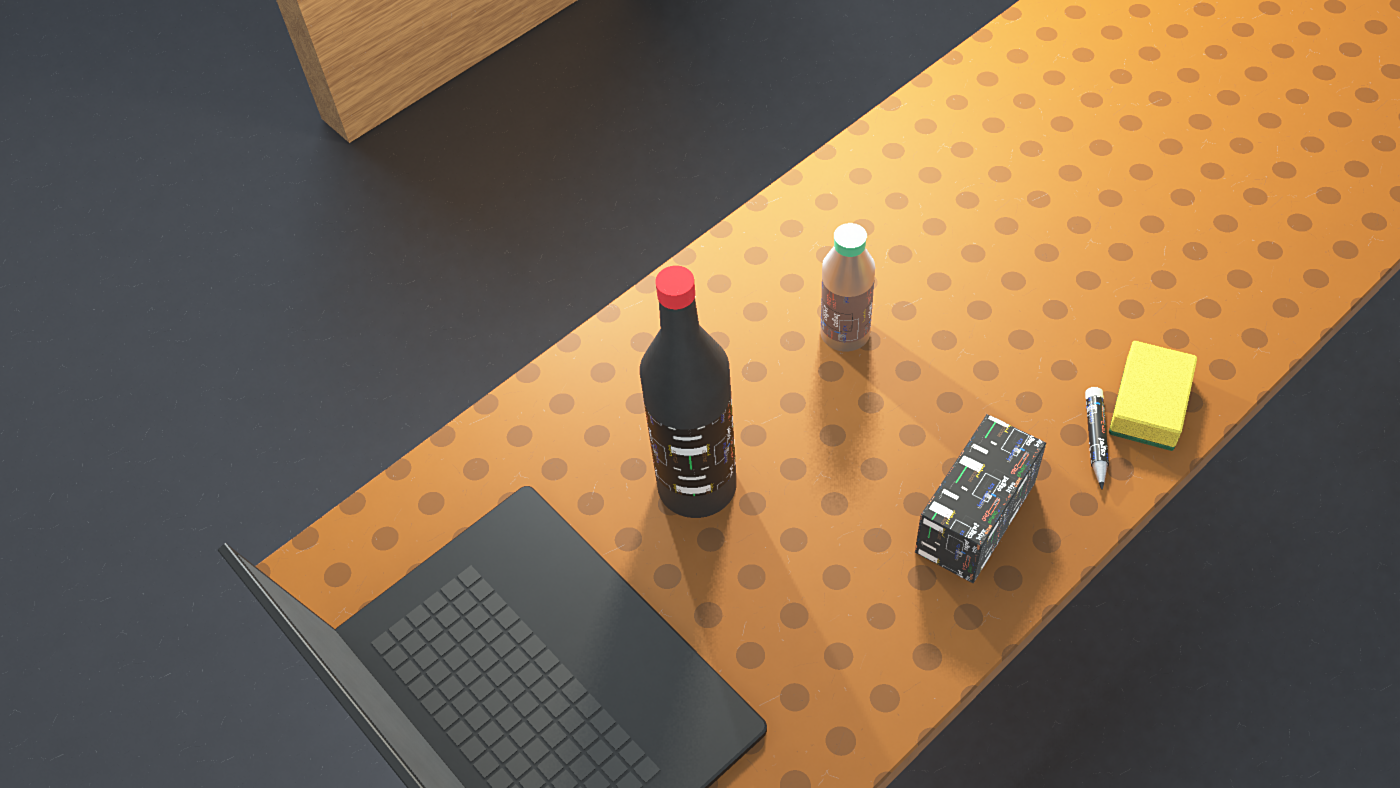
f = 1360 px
**Question:** How far away does the sponge at pixel (x=1153, y=395) sit from the point where this was shot?
**Answer:** roughly 1.28 metres

**Question:** Depth reading at the bottle at pixel (x=688, y=404)?
**Answer:** roughly 1.12 metres

**Question:** Is the laptop at pixel (x=520, y=667) further back in the scene than point (x=990, y=328)?
**Answer:** no

**Question:** Find the depth of the marker at pixel (x=1097, y=433).
**Answer:** roughly 1.28 metres

**Question:** Give me the range from the camera to point (x=807, y=694).
**Answer:** roughly 1.16 metres

**Question:** Depth reading at point (x=960, y=787)?
**Answer:** roughly 1.83 metres

